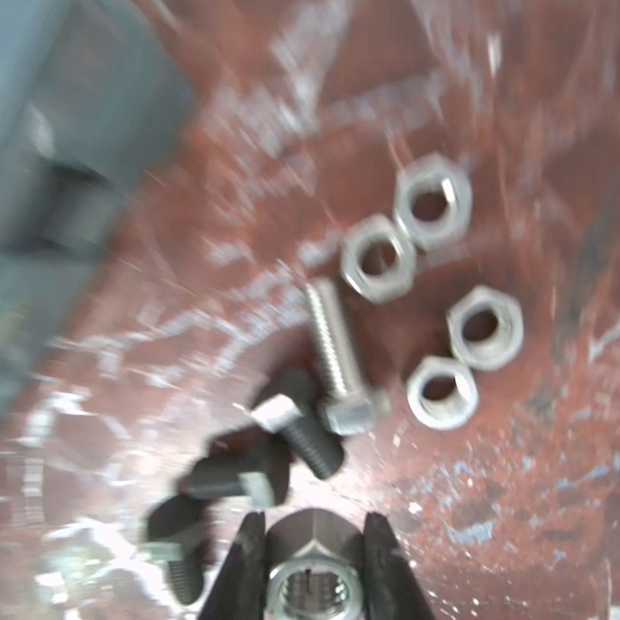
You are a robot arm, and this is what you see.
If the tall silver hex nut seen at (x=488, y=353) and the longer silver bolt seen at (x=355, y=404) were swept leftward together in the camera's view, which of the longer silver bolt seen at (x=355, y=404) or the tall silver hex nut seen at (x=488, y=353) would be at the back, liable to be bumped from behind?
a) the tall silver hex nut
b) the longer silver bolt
a
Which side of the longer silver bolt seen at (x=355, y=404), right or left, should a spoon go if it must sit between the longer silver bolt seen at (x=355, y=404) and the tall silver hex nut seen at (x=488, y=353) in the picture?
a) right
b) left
a
